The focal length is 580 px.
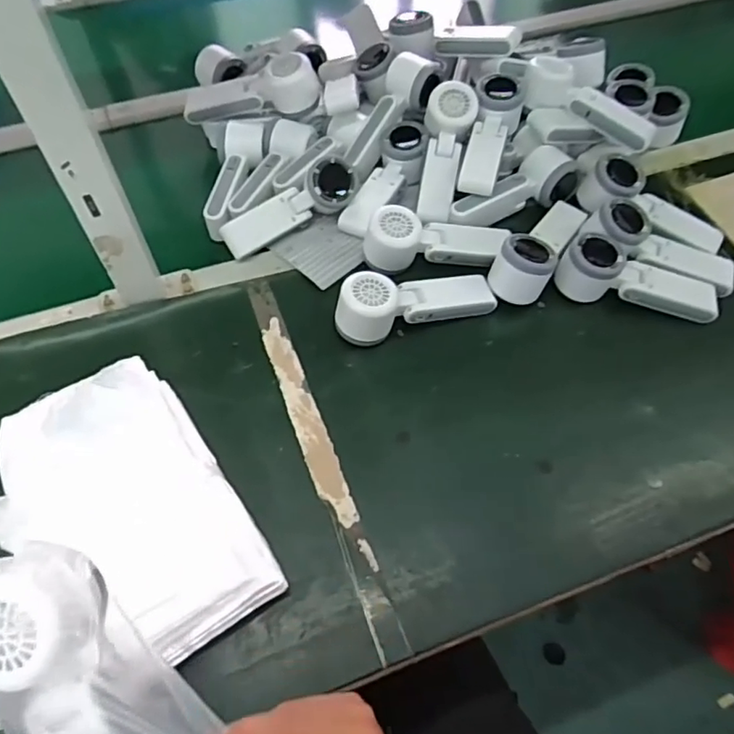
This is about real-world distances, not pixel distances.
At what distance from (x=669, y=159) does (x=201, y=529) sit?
0.70 m

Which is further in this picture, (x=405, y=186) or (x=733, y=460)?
(x=405, y=186)

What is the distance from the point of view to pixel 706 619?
1180 millimetres

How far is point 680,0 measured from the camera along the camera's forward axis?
0.96 meters

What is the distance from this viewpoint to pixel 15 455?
1.576ft

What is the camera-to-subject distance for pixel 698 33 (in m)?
1.08

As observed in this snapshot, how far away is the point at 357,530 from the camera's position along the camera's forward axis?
0.49 meters

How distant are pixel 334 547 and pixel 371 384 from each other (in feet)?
0.55

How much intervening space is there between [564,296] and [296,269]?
293mm

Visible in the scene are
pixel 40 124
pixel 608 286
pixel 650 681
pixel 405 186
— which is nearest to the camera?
pixel 40 124

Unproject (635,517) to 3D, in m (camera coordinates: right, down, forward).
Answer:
(0.227, 0.127, 0.488)

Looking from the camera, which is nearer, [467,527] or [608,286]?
[467,527]

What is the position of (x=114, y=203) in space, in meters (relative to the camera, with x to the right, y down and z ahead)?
(-0.219, -0.142, 0.500)

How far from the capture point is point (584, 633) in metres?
1.17

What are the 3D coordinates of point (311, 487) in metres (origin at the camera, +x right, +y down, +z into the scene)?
(-0.049, 0.107, 0.508)

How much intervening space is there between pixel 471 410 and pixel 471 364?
5.4 cm

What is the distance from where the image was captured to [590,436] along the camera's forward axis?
0.54m

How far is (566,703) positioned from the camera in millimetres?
1109

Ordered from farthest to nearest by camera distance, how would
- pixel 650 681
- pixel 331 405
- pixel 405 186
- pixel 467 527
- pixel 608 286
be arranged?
pixel 650 681 > pixel 405 186 > pixel 608 286 > pixel 331 405 > pixel 467 527

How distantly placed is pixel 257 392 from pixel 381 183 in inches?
11.72

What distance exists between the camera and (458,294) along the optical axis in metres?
0.60

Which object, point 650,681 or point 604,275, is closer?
point 604,275

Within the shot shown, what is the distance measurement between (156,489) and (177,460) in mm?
28
